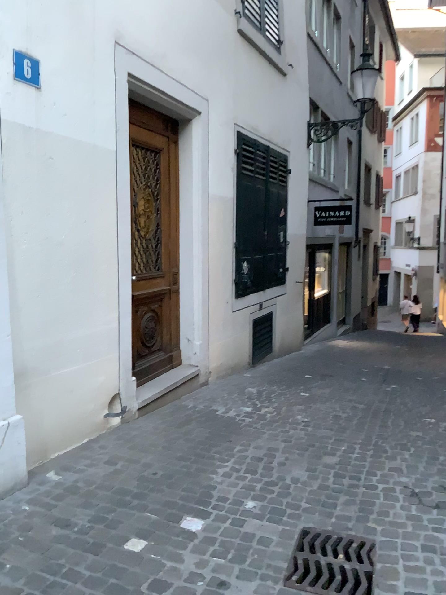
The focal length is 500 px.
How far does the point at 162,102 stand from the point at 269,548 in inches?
142

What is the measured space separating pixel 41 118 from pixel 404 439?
11.3 feet

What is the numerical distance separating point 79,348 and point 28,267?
0.76 m

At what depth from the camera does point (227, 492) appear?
2.90 metres

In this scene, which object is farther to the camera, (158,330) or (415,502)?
(158,330)

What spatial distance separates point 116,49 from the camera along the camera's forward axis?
3.60 metres

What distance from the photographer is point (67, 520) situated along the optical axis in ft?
8.25

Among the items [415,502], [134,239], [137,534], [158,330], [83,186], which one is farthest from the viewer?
[158,330]

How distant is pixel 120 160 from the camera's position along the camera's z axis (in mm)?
3680

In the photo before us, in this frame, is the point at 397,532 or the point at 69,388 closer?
the point at 397,532

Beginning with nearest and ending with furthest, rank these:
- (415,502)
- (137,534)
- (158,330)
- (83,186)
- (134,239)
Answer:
1. (137,534)
2. (415,502)
3. (83,186)
4. (134,239)
5. (158,330)

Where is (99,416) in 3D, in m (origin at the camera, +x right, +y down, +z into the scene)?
(-0.91, 0.93, 3.70)

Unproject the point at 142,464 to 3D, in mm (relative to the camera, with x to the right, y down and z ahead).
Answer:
(-520, 1124, 3213)

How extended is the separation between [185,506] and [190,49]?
383 centimetres

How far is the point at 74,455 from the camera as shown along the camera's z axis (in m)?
3.27

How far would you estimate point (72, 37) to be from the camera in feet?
10.3

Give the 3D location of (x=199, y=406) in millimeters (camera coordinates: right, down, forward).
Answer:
(-204, 1059, 4547)

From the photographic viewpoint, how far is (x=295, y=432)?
13.0 feet

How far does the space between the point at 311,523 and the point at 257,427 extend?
1424 millimetres

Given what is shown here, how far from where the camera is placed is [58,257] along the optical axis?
314 cm

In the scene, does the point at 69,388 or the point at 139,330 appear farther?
the point at 139,330

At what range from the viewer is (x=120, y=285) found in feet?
12.4

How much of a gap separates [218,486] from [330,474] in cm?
75
